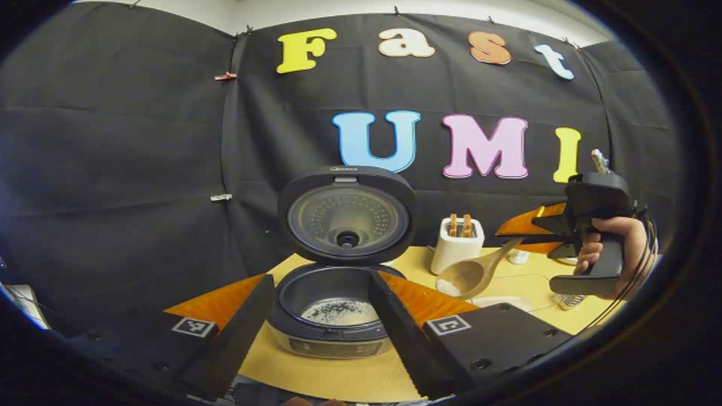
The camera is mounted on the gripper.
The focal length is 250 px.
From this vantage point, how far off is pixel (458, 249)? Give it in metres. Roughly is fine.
0.63
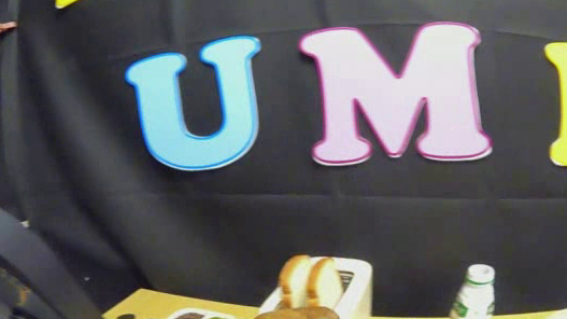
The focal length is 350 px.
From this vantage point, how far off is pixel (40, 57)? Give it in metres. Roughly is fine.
0.75
